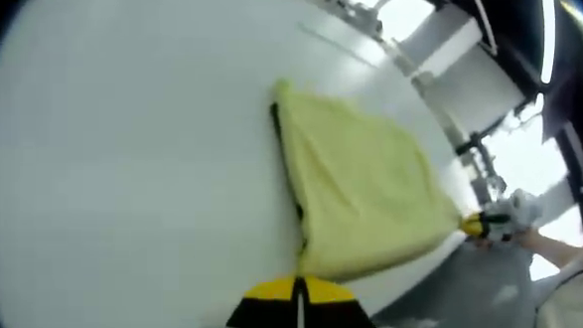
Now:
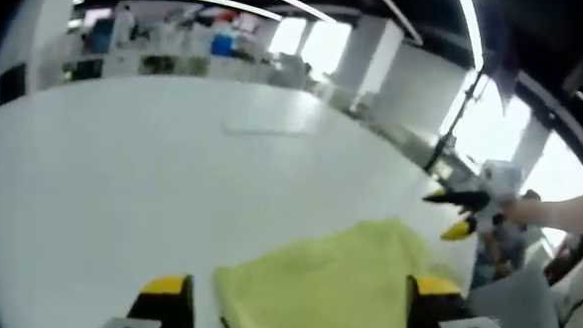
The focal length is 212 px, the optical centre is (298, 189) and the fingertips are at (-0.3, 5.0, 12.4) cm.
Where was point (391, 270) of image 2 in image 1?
[405, 163]
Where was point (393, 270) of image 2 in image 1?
[407, 164]
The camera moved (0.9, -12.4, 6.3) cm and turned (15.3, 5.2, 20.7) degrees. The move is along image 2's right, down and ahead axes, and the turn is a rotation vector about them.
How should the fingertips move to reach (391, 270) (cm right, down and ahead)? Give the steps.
Match in image 1: (405, 163)
Lens distortion: too large to triangulate
Depth ≈ 26.8 cm
Right of the camera ≈ 13.5 cm
Down from the camera ≈ 11.6 cm
Offset = (right, down, depth) - fingertips = (13.5, 11.6, 26.8) - (-0.3, 5.0, 12.4) = (13.8, 6.6, 14.4) cm
Between the fingers? no
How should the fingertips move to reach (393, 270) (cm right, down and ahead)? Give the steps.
Match in image 1: (407, 164)
Lens distortion: too large to triangulate
Depth ≈ 27.0 cm
Right of the camera ≈ 13.9 cm
Down from the camera ≈ 11.8 cm
Offset = (right, down, depth) - fingertips = (13.9, 11.8, 27.0) - (-0.3, 5.0, 12.4) = (14.2, 6.8, 14.6) cm
Between the fingers? no
